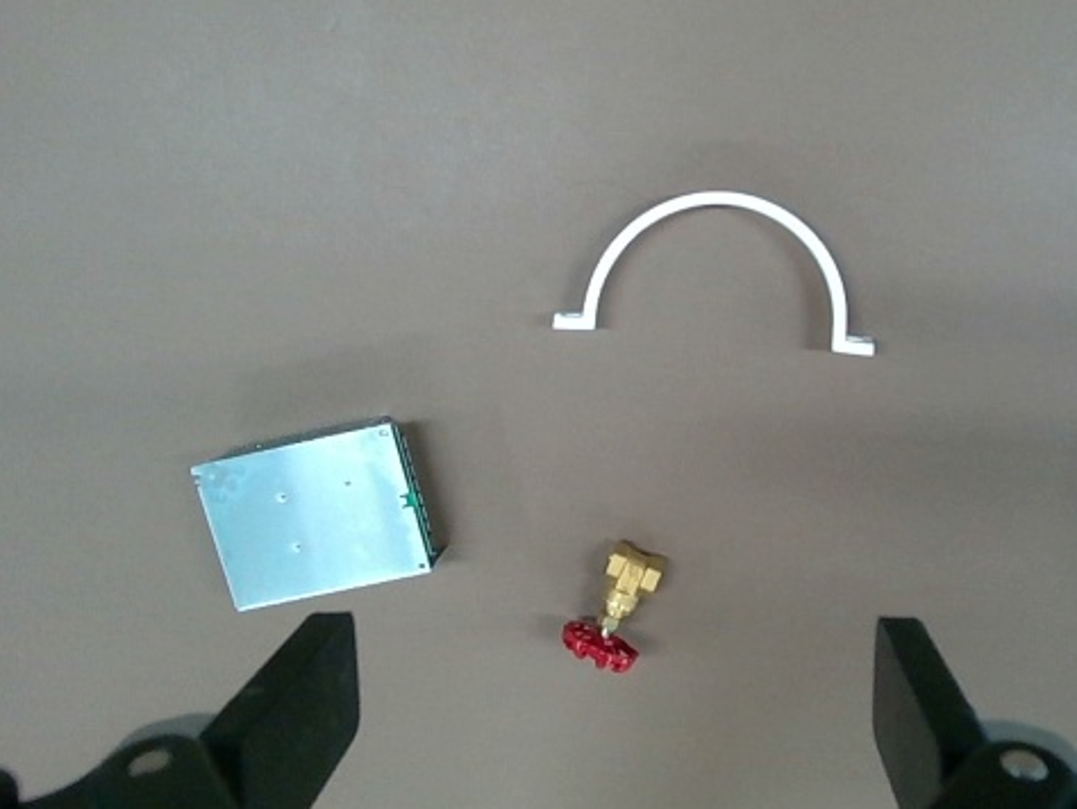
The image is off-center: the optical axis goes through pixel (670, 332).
<question>The camera defines the axes x right, y down, z forward. What's the position of the white curved clip relative to it in cm?</question>
<answer>(2.5, -8.1, 53.2)</answer>
